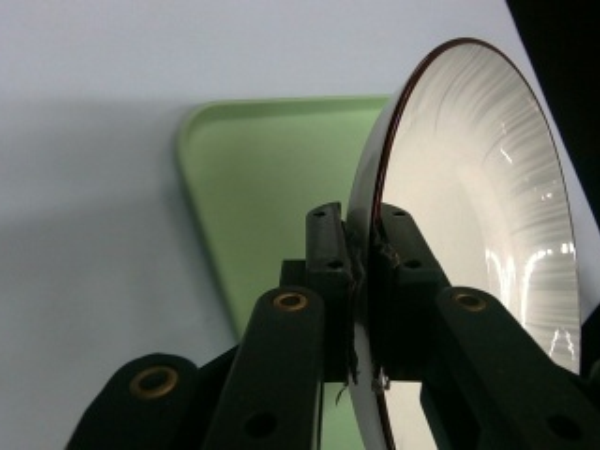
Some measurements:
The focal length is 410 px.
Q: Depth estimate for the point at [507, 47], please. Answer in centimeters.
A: roughly 55.1cm
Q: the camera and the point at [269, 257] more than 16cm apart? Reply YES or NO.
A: YES
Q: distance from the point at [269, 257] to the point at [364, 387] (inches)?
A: roughly 6.4in
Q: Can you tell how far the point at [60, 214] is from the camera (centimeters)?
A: roughly 19.2cm
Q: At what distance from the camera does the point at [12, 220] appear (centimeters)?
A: roughly 18.1cm
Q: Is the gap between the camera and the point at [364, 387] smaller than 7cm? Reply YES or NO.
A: NO
